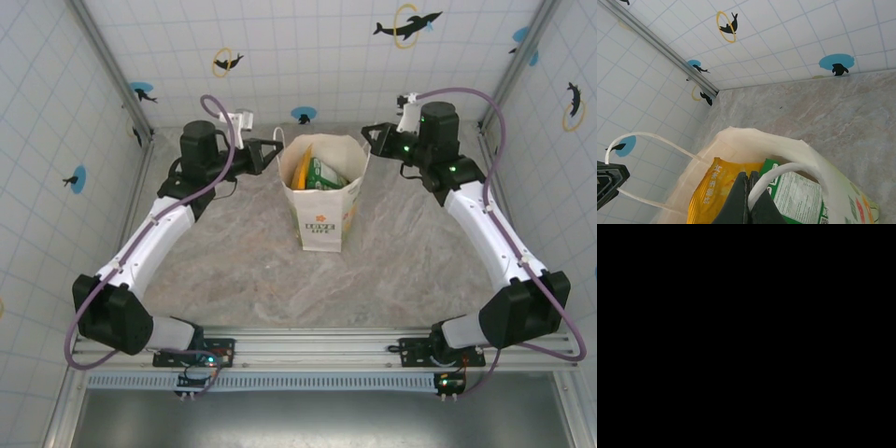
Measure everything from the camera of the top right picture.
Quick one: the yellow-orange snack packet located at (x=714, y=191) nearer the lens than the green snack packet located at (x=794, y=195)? Yep.
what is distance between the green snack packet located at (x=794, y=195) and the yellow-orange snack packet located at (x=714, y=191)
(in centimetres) About 10.4 centimetres.
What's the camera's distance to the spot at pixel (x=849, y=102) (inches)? About 18.5 inches.
